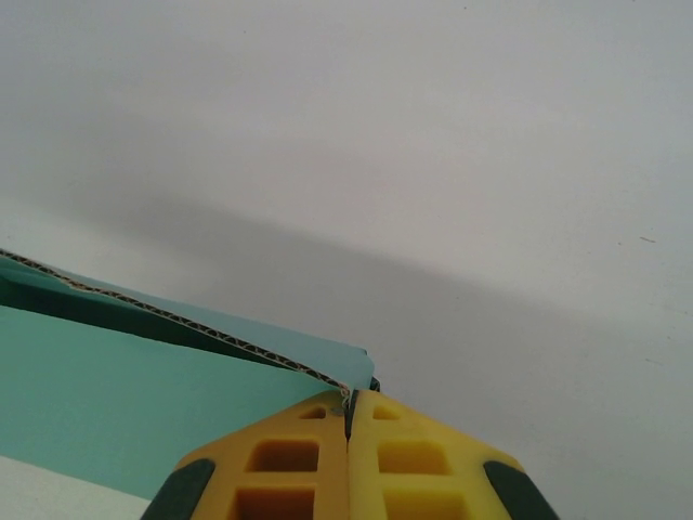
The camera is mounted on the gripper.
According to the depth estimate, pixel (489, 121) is thirty centimetres from the camera.
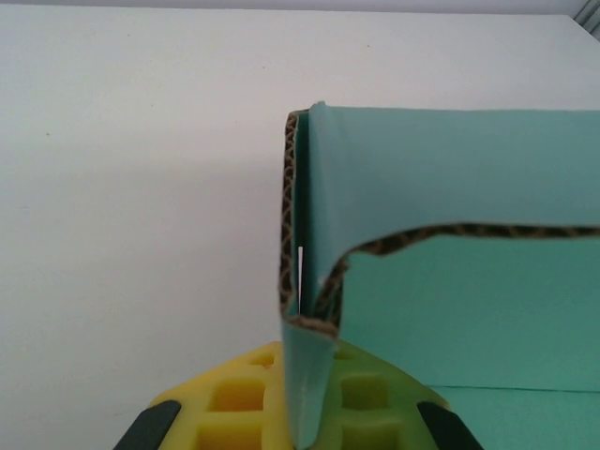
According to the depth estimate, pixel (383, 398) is seven centimetres from the camera.
